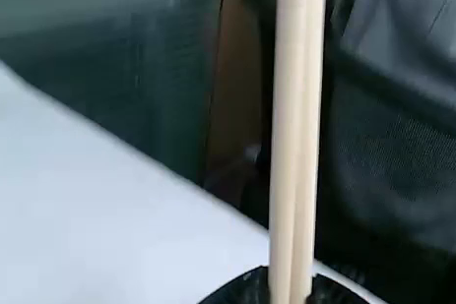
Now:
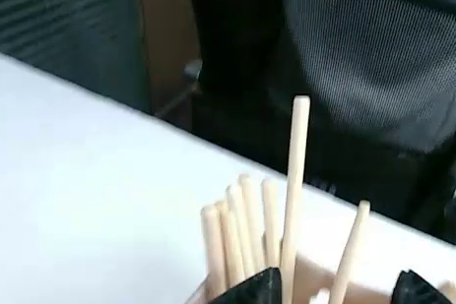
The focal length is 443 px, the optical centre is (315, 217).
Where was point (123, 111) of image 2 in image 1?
[194, 193]
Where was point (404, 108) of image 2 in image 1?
[435, 215]
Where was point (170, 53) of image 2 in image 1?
[228, 131]
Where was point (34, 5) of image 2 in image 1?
[123, 83]
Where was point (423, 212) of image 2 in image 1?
out of view
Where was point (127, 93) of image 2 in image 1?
[185, 162]
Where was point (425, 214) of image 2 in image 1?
out of view
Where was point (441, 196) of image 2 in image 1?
out of view
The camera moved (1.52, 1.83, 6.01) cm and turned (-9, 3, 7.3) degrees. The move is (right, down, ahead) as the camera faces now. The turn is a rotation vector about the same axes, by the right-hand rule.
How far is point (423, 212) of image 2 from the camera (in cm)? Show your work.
In image 1: out of view, so can't triangulate
Estimated depth ≈ 70.2 cm
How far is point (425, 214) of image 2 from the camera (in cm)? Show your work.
In image 1: out of view, so can't triangulate
Estimated depth ≈ 70.3 cm
